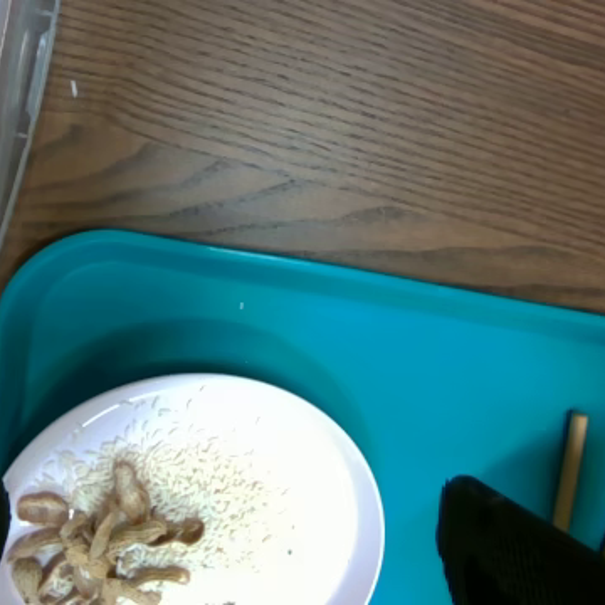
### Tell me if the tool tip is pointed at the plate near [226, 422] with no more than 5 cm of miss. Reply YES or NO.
NO.

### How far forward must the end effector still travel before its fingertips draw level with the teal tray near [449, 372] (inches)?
Approximately 6.2 in.

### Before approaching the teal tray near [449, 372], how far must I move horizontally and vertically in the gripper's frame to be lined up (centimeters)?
Right by 11.2 cm, down by 7.7 cm.

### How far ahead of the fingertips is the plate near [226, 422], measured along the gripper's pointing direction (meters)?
Approximately 0.129 m.

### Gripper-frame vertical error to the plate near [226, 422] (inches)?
Down by 3.4 in.

